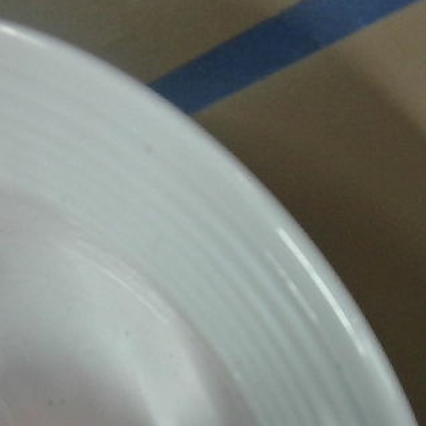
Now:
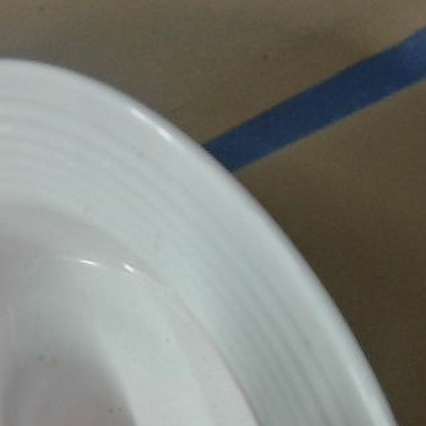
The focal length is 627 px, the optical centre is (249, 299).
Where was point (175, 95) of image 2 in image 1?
[108, 25]
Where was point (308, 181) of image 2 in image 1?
[262, 132]
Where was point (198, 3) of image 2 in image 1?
out of view
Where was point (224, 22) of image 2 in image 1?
out of view
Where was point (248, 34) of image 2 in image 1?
out of view
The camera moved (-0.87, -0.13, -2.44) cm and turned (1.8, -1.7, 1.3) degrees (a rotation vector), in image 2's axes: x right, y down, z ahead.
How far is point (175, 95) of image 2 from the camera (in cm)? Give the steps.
Match in image 1: (108, 25)
Lens distortion: small
Without the rotation = (108, 25) rotated by (-1.8, 1.7, -1.3) degrees = (123, 53)
Shift in x = 123 - 175 = -52 px
Pixels from centre = 123 - 249 = -126 px
Depth = (focal length * move right - pixels from centre * move ahead) / shift = (627 * (-0.87) - (-126) * (-2.44)) / (-52) = (-545.49 - 307.44) / (-52) = -852.93 / (-52) = 16.4 cm
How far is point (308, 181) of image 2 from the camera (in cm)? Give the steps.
Match in image 1: (262, 132)
Lens distortion: small
Without the rotation = (262, 132) rotated by (-1.8, 1.7, -1.3) degrees = (277, 152)
Shift in x = 277 - 308 = -31 px
Pixels from centre = 277 - 249 = 28 px
Depth = (focal length * move right - pixels from centre * move ahead) / shift = (627 * (-0.87) - 28 * (-2.44)) / (-31) = (-545.49 - (-68.32)) / (-31) = -477.17 / (-31) = 15.4 cm
